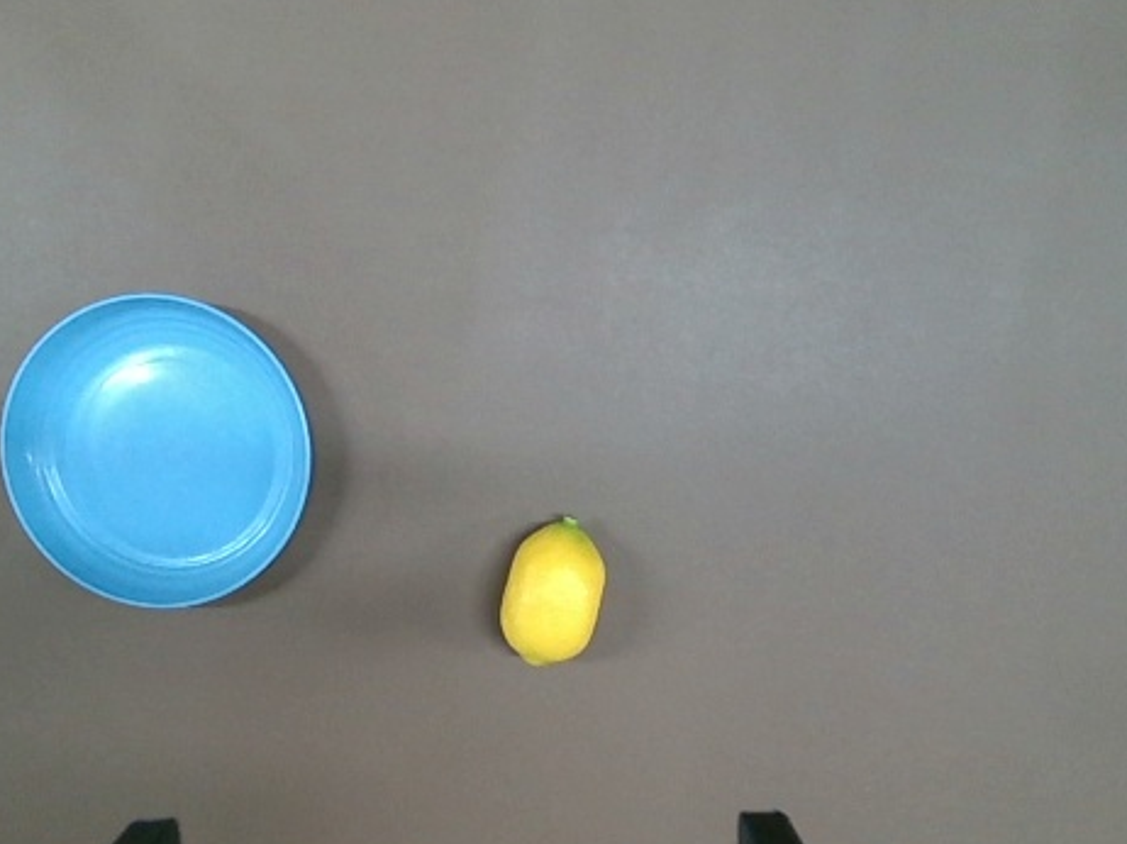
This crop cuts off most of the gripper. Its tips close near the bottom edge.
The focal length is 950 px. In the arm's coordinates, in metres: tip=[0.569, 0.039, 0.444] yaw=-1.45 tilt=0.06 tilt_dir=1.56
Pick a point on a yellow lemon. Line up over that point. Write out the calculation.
Yellow lemon: pixel (554, 593)
Spot straight below the gripper: (543, 500)
Error right in the image ≈ 0.008 m
Error up in the image ≈ -0.047 m
Image right, in the arm's axes = (cos(yaw), sin(yaw)) = (cos(-1.45), sin(-1.45)) = (0.121, -0.993)
Image up, in the arm's axes = (-sin(yaw), cos(yaw)) = (0.993, 0.121)
Move = error right × image right + error up × image up = 0.008 × (0.121, -0.993) + (-0.047) × (0.993, 0.121) = (-0.046, -0.014) m
Goal = tip + move = (0.569, 0.039) + (-0.046, -0.014) = (0.523, 0.025) m
Distance to move = √((-0.046)² + (-0.014)²) = 0.048 m
Lined up before moving (within 0.02 m)? 0.048 ≥ 0.02, so no
